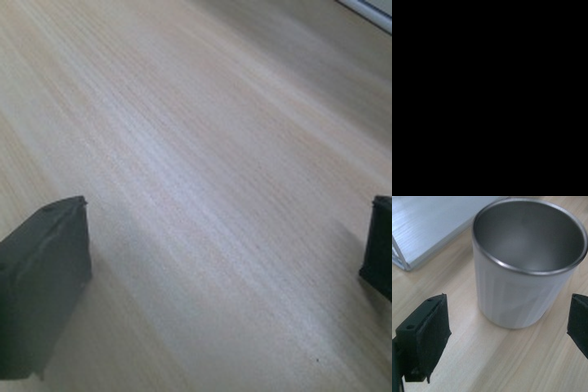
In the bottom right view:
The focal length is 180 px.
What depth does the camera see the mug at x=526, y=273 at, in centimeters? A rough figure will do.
11cm from the camera.
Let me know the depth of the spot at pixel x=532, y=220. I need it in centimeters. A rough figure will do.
17cm, roughly.
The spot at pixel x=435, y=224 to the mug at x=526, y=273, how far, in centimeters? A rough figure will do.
Around 22cm.
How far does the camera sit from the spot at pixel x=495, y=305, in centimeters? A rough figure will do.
Roughly 16cm from the viewpoint.
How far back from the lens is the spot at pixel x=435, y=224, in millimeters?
That's 276mm.
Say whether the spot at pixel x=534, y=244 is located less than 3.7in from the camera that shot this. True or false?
False.
